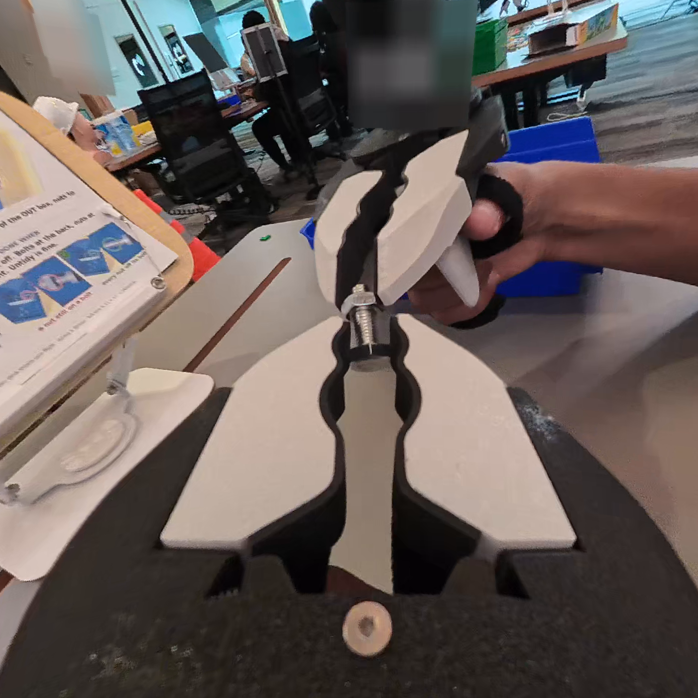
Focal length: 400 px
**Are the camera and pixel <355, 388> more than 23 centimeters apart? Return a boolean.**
True

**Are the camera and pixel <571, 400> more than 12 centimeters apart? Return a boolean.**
True

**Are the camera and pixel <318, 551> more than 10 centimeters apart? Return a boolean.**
False

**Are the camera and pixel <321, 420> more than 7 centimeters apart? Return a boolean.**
True

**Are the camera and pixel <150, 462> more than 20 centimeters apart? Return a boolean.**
False

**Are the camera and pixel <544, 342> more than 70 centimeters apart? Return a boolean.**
False

